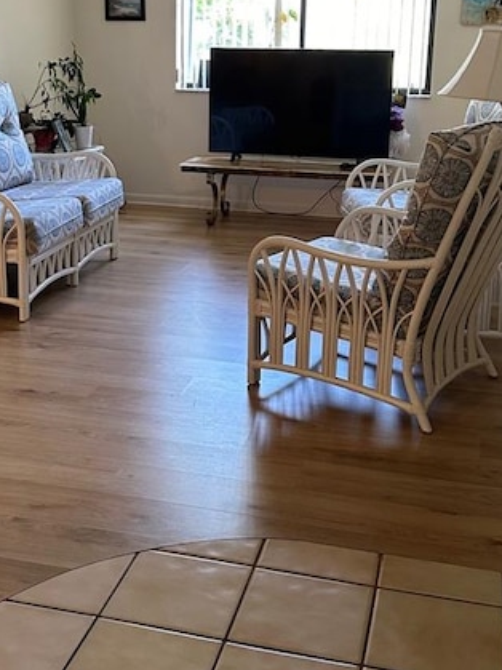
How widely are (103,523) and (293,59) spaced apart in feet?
13.4

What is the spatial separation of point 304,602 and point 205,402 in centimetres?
118

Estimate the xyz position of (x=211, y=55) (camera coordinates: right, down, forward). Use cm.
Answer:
(-26, -185, 588)

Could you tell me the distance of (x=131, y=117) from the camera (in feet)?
21.6

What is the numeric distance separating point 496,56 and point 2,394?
2.34 metres

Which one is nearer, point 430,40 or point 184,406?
point 184,406

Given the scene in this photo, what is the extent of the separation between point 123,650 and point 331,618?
1.57ft

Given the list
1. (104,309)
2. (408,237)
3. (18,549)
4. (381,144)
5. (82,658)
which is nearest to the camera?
(82,658)

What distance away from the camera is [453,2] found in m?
5.86

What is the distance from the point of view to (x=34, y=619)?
215 cm

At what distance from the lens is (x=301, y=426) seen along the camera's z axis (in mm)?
3156

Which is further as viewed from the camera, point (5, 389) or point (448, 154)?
point (5, 389)

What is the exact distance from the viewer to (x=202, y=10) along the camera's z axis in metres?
6.27

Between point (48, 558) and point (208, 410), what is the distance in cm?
100

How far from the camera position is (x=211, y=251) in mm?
5427

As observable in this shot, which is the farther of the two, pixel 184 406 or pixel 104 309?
pixel 104 309

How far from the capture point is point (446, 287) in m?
3.07

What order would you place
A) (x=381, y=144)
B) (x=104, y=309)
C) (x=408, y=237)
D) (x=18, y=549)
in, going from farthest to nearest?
(x=381, y=144), (x=104, y=309), (x=408, y=237), (x=18, y=549)

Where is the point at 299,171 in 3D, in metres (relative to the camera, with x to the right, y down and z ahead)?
(0.31, -1.05, 5.78)

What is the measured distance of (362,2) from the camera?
6.01 meters

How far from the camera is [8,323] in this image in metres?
4.08

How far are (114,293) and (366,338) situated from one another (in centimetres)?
180

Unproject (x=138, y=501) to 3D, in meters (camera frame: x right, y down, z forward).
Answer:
(-0.32, 0.47, 2.66)
